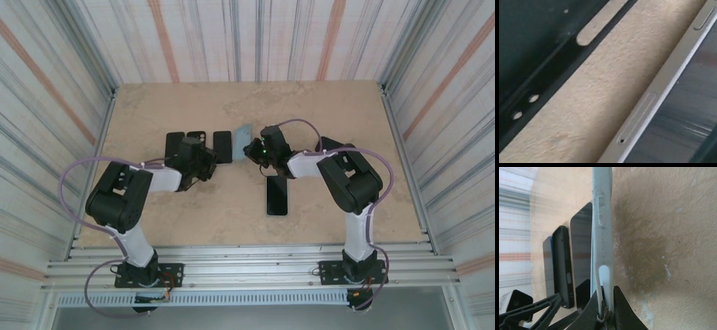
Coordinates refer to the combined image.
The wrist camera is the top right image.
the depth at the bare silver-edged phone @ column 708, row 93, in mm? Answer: 126 millimetres
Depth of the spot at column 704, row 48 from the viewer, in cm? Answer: 11.6 centimetres
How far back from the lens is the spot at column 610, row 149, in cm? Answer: 9.7 centimetres
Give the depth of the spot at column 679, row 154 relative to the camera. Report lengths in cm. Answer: 12.1 centimetres
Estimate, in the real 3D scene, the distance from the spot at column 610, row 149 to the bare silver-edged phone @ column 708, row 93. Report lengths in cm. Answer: 5.0 centimetres
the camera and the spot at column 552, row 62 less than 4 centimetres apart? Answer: no
